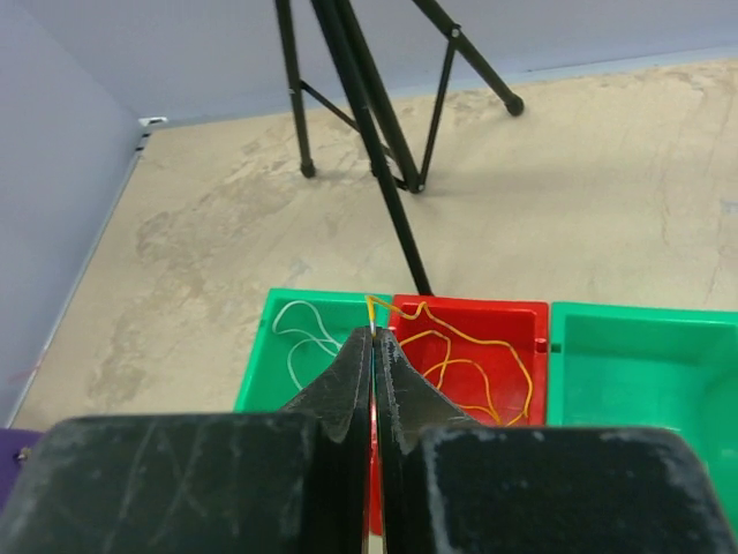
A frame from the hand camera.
Operator: For this image, is the camera closer to the surface at (355, 70) or not, when compared with the surface at (392, 64)?
Robot: Yes.
Operator: Which is further off, the surface at (223, 241) or the surface at (287, 384)?
Robot: The surface at (223, 241).
Operator: Can you tell how far the surface at (423, 83) is from the camera? A rough figure will do. Don't use digits.
Robot: Fifty-eight centimetres.
Operator: Where along the depth axis is the surface at (614, 102), counting from the camera? A rough figure will do. Don't use digits.
Robot: Forty-eight centimetres.
Operator: distance from camera to the surface at (548, 144)? A rough figure will do. Don't use digits.
Robot: Forty-eight centimetres.
Operator: What distance is there between the surface at (614, 102) and the surface at (392, 64)? A rough figure will do. Don't use digits.
Robot: Twenty-seven centimetres.
Operator: Distance, the surface at (287, 384) to the surface at (355, 70)? A rough figure will do. Don't use digits.
Robot: Twenty-eight centimetres.
